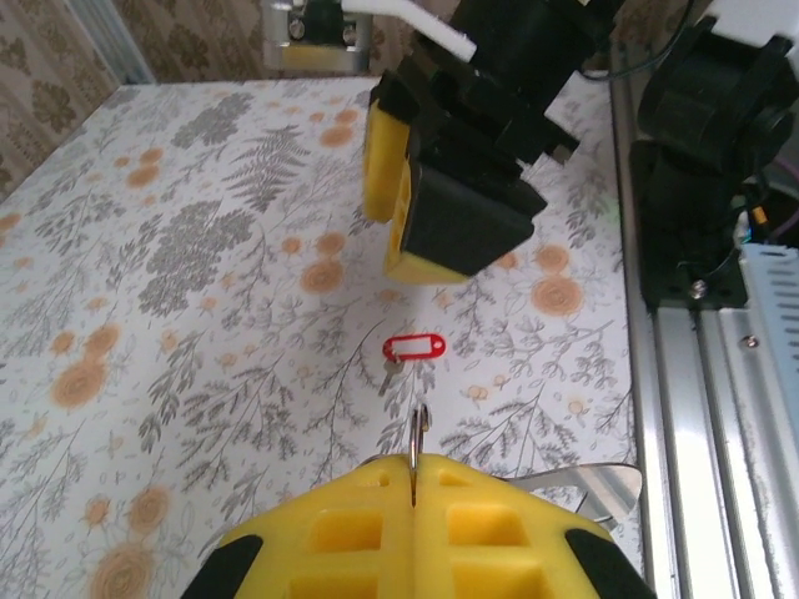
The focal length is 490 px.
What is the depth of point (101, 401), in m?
0.39
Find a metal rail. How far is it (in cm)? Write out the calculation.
Position in the image: (699, 401)
Endpoints: (630, 342), (769, 332)
Size in pixels = √((769 − 630)² + (342 − 332)²) = 139 px
True size ≈ 9.5 cm
Distance = focal length × true size / size in pixels = 490 × 9.5 / 139 = 33.5 cm
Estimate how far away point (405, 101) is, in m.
0.24
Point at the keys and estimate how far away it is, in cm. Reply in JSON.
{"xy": [413, 348], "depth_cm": 37.6}
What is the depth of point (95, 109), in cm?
74.7
